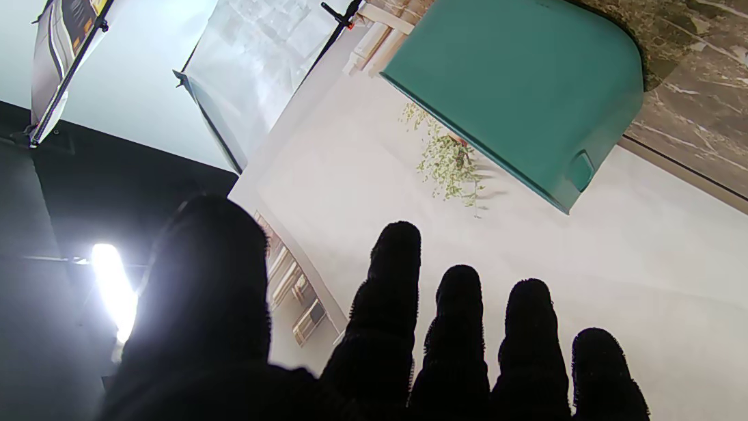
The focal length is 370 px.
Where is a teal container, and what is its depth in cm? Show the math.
Pixel: (515, 64)
Edges: (472, 146), (574, 5)
Apparent span = sqrt((574 - 472)**2 + (146 - 5)**2) = 174 px
Actual span ~ 14.3 cm
Depth = focal length * actual span / apparent span = 370 * 14.3 / 174 = 30.4 cm
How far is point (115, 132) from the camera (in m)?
3.080
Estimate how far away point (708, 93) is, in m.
0.306
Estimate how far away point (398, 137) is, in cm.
91.8
